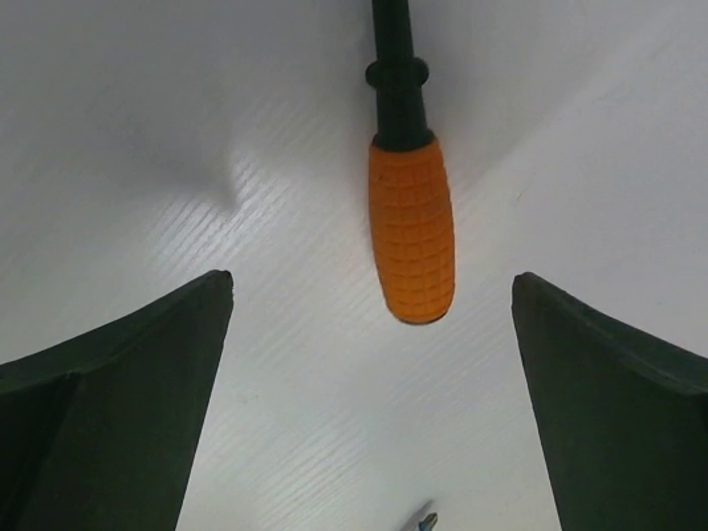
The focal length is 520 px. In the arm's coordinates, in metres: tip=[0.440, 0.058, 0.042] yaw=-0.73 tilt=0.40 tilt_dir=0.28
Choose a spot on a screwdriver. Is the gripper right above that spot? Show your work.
Screwdriver: pixel (411, 225)
Going straight down, the gripper lands at: (351, 229)
Gap right in the image ≈ 0.016 m
Gap up in the image ≈ 0.013 m
Image right, in the arm's axes = (cos(yaw), sin(yaw)) = (cos(-0.73), sin(-0.73)) = (0.745, -0.667)
Image up, in the arm's axes = (-sin(yaw), cos(yaw)) = (0.667, 0.745)
Move = gap right × image right + gap up × image up = 0.016 × (0.745, -0.667) + 0.013 × (0.667, 0.745) = (0.021, -0.001) m
Goal = tip + move = (0.440, 0.058) + (0.021, -0.001) = (0.461, 0.057) m
Length of the move = √(0.021² + (-0.001)²) = 0.021 m
Lined up (within 0.02 m)? 0.021 ≥ 0.02, so no
